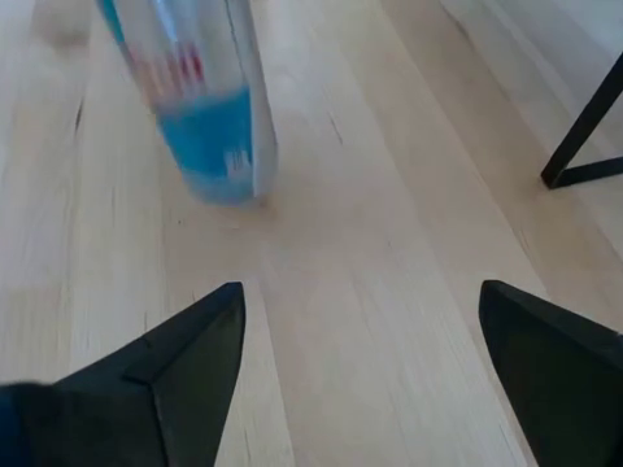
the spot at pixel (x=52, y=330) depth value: 20.7 centimeters
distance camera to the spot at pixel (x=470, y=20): 33.0 centimeters
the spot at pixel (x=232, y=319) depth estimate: 9.3 centimeters
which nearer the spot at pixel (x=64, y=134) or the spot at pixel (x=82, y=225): the spot at pixel (x=82, y=225)
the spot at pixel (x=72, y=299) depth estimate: 21.5 centimeters
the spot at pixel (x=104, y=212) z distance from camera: 24.3 centimeters
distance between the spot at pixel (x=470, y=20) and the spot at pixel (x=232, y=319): 33.5 centimeters
